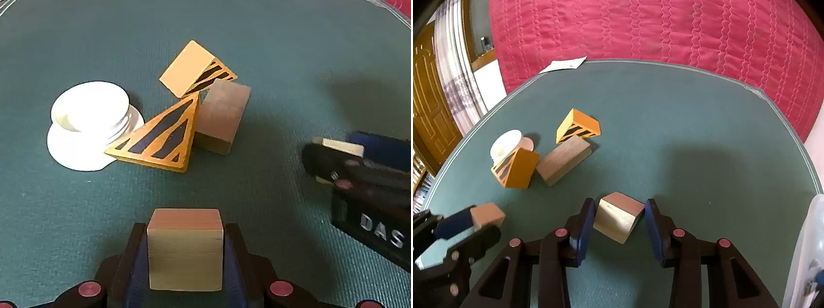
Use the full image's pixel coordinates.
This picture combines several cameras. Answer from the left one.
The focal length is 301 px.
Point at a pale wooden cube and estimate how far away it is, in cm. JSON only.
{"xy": [186, 249], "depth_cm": 11.3}
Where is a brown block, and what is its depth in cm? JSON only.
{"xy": [221, 117], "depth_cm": 18.8}
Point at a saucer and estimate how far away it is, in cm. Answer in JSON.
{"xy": [77, 154], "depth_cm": 16.8}
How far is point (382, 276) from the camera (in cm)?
13.2
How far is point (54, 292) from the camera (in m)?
0.12
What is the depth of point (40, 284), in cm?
12.4
